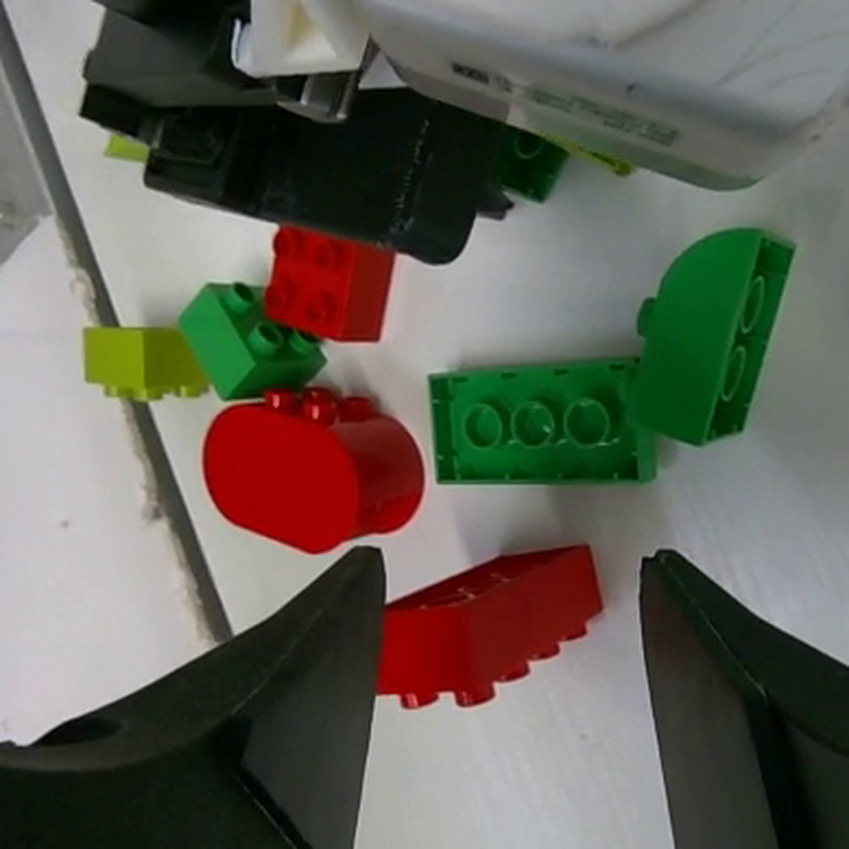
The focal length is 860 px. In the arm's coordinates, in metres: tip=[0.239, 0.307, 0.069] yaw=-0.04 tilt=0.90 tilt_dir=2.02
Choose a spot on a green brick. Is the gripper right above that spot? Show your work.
Green brick: at (546, 422)
Spot straight below the gripper: (679, 498)
Offset right in the picture: about -0.035 m
Offset up in the picture: about 0.019 m
Picture right, in the arm's axes = (cos(yaw), sin(yaw)) = (cos(-0.04), sin(-0.04)) = (0.999, -0.040)
Picture up, in the arm's axes = (-sin(yaw), cos(yaw)) = (0.040, 0.999)
Move = offset right * picture right + offset up * picture up = -0.035 * (0.999, -0.040) + 0.019 * (0.040, 0.999) = (-0.034, 0.020) m
New position = tip + move = (0.239, 0.307) + (-0.034, 0.020) = (0.205, 0.327) m
Length of the move = sqrt((-0.034)^2 + 0.020^2) = 0.039 m
Lined up (within 0.02 m)? 0.039 >= 0.02, so no
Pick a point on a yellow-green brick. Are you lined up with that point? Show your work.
Yellow-green brick: at (145, 365)
Spot straight below the gripper: (679, 498)
Offset right in the picture: about -0.173 m
Offset up in the picture: about 0.035 m
Picture right, in the arm's axes = (cos(yaw), sin(yaw)) = (cos(-0.04), sin(-0.04)) = (0.999, -0.040)
Picture up, in the arm's axes = (-sin(yaw), cos(yaw)) = (0.040, 0.999)
Move = offset right * picture right + offset up * picture up = -0.173 * (0.999, -0.040) + 0.035 * (0.040, 0.999) = (-0.171, 0.042) m
New position = tip + move = (0.239, 0.307) + (-0.171, 0.042) = (0.068, 0.349) m
Length of the move = sqrt((-0.171)^2 + 0.042^2) = 0.176 m
Lined up (within 0.02 m)? 0.176 >= 0.02, so no
